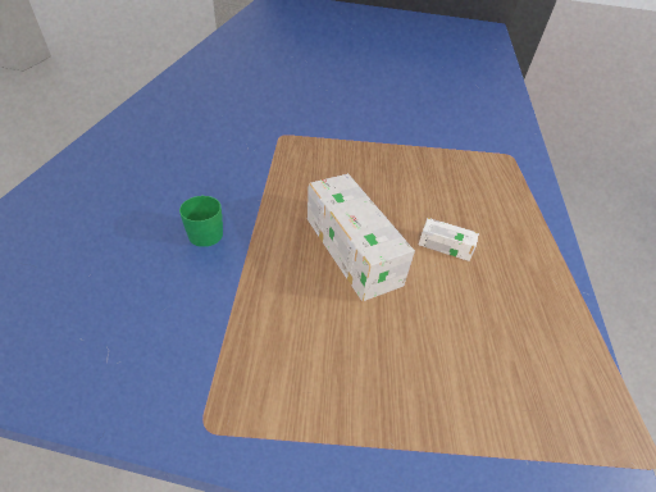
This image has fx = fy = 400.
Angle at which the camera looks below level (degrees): 45 deg
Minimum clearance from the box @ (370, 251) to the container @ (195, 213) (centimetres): 8.8 cm
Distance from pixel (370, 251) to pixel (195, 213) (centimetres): 18.9 cm
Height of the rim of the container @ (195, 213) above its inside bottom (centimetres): 2.9 cm
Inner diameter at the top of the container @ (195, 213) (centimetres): 3.7 cm
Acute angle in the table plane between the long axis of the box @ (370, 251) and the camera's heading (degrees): 30 deg
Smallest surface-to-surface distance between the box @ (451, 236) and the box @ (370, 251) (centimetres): 4.6 cm
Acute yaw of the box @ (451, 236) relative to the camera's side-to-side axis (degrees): 22 deg
